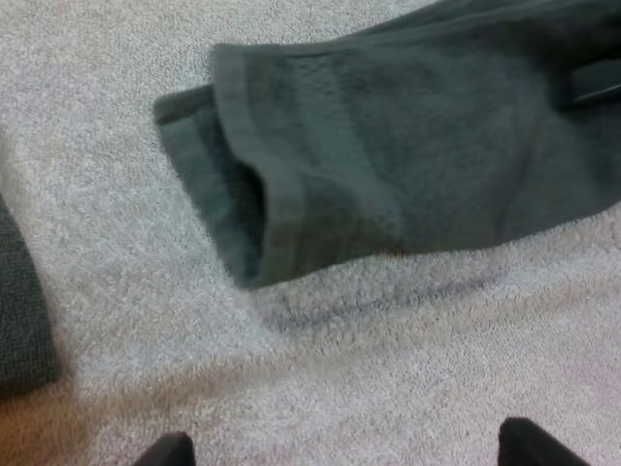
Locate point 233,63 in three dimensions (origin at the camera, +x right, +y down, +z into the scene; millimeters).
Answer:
(-51, -104, 345)

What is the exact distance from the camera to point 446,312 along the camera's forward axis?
35.0cm

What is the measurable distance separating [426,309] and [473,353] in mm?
39

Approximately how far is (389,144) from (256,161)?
0.300 ft

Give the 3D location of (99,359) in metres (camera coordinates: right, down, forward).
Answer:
(-0.105, 0.055, 0.282)

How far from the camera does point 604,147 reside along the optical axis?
16.48 inches

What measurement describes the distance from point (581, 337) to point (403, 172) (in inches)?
6.21

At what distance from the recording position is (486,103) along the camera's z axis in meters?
0.393

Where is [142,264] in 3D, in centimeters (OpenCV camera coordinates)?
(-9.0, 1.1, 29.8)

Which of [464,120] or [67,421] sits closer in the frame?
[67,421]

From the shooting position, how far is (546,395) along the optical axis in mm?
363

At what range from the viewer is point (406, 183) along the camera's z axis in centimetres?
36.0

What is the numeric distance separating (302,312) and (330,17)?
0.190 meters

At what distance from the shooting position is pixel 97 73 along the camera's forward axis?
0.316 m

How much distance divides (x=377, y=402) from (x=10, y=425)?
0.589 feet

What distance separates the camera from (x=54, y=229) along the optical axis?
0.954ft

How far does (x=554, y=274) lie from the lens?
38.7 centimetres

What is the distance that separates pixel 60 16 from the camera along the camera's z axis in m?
0.317

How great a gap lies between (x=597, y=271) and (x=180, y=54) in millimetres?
300
